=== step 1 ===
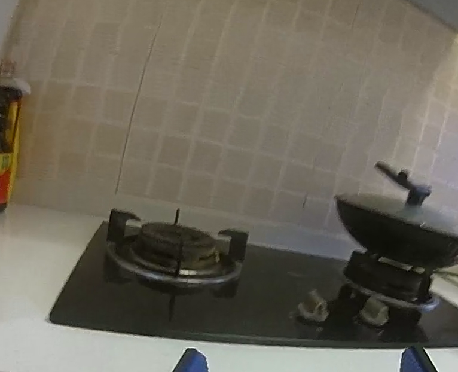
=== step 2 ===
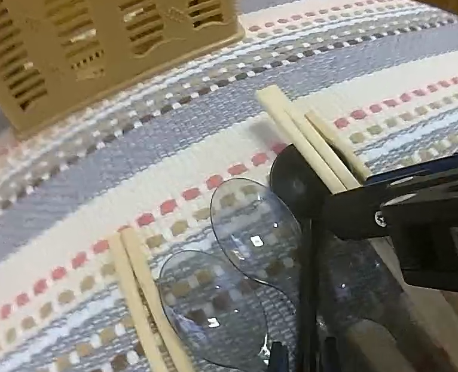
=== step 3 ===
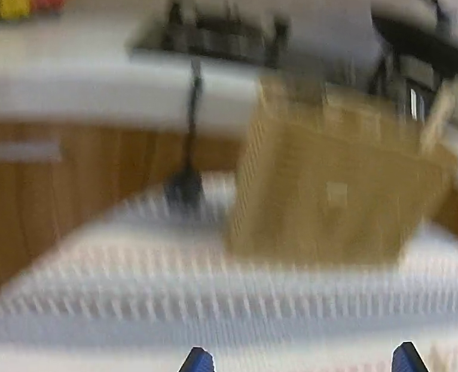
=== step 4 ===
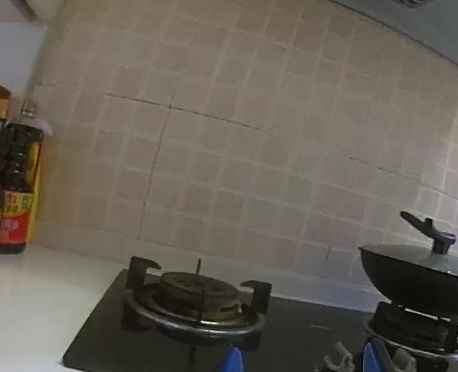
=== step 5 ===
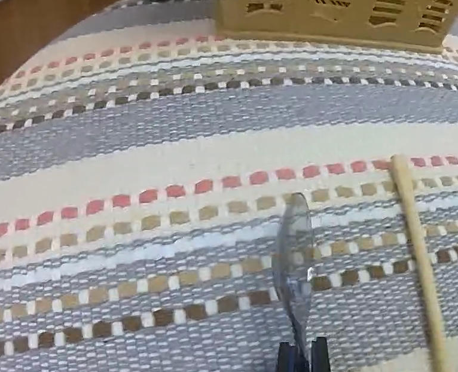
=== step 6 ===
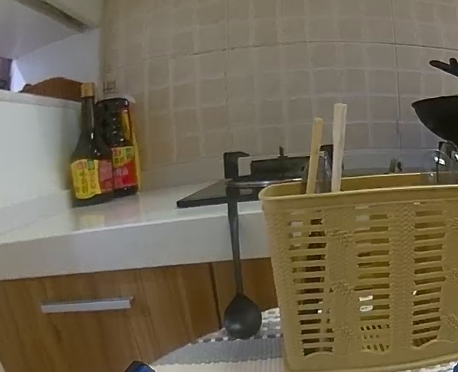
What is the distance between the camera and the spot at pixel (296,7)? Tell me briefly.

I'd say 92.1 cm.

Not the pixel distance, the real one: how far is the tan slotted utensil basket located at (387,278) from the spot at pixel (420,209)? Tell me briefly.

Estimated: 5.4 cm.

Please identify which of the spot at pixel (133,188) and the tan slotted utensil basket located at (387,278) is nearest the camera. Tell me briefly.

That's the tan slotted utensil basket located at (387,278).

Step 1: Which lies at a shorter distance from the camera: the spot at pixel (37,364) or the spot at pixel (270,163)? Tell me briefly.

The nearer one is the spot at pixel (37,364).

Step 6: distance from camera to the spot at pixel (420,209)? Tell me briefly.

Maybe 21.8 cm.

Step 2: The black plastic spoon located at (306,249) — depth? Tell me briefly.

That's 14.5 cm.

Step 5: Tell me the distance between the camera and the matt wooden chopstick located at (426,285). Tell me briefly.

About 13.8 cm.

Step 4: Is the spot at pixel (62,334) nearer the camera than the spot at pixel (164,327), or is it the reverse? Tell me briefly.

The spot at pixel (62,334), I think.

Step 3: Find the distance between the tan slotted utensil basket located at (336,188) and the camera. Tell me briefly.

28.8 cm from the camera.

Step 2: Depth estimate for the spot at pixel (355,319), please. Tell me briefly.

The spot at pixel (355,319) sits about 13.0 cm away.

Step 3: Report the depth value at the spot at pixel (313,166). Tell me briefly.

27.5 cm, roughly.

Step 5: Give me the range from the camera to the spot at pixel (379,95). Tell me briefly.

Depth: 21.3 cm.

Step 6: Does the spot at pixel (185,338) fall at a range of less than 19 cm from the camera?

Nope.

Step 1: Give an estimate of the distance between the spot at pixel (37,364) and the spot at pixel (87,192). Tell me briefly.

Approximately 58.5 cm.

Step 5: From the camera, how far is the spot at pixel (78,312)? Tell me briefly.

Looks like 13.2 cm.

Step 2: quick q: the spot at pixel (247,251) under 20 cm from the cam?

Yep.

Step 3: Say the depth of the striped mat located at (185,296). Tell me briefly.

Approximately 28.2 cm.

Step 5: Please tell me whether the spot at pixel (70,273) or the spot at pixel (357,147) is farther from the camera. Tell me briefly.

The spot at pixel (357,147) lies farther out.

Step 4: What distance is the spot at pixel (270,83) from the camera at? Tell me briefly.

The depth is 84.5 cm.

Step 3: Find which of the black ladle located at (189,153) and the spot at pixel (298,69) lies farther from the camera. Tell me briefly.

The spot at pixel (298,69) is further away.

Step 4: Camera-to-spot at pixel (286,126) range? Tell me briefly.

84.8 cm from the camera.

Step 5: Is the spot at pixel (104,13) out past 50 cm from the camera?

Nope.

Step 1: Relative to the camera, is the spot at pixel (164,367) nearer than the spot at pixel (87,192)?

Yep.

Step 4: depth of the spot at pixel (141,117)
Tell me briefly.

I'd say 80.8 cm.

